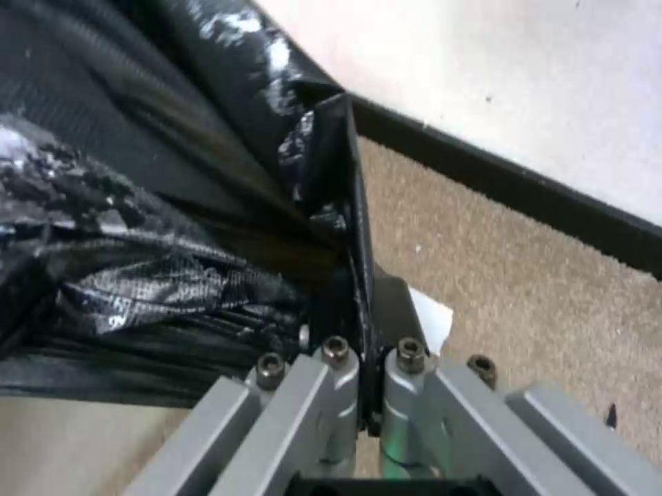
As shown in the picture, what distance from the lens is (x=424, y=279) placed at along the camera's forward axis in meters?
0.45

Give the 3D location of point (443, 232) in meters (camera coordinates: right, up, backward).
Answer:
(0.157, 0.016, -0.472)

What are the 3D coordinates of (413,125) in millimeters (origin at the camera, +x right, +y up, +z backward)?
(119, 134, -491)

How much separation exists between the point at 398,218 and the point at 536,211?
0.626 feet

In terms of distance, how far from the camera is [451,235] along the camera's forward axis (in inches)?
18.54

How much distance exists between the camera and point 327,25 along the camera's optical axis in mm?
473

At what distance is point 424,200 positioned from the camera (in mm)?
490

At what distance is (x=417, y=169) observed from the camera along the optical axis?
0.51 meters

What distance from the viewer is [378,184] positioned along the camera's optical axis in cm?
50.0

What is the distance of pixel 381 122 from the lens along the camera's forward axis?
509mm

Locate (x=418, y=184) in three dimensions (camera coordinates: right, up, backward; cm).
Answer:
(12.9, 7.1, -50.0)

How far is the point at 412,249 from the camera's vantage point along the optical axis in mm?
464

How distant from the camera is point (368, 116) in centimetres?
51.5
